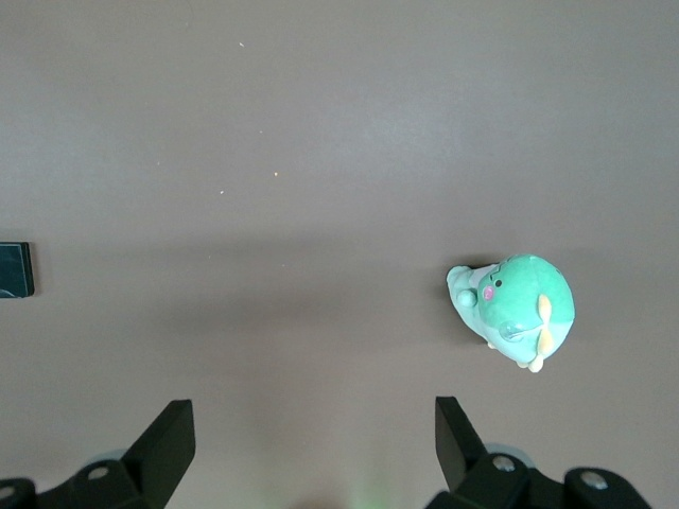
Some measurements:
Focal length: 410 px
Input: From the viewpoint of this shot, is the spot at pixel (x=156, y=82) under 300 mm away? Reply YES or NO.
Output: NO
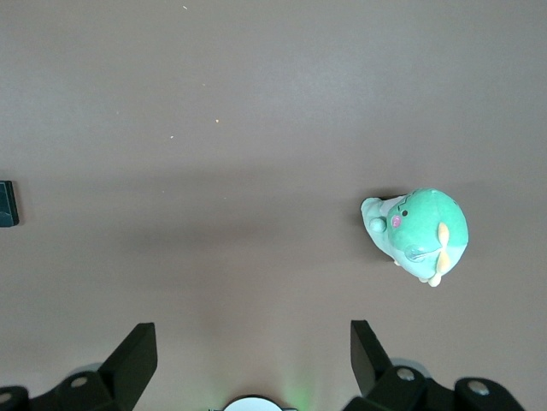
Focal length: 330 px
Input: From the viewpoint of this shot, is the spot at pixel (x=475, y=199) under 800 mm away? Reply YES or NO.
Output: YES
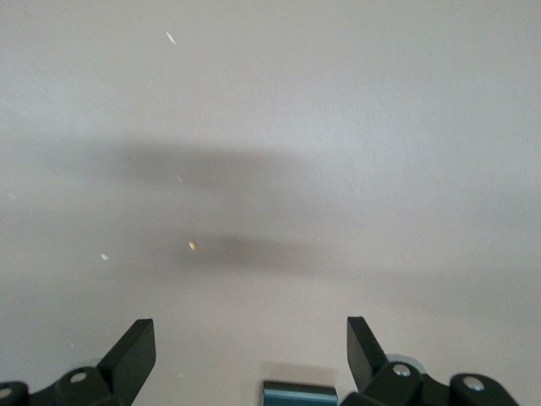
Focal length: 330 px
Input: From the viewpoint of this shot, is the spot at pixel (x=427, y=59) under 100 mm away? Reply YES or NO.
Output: NO
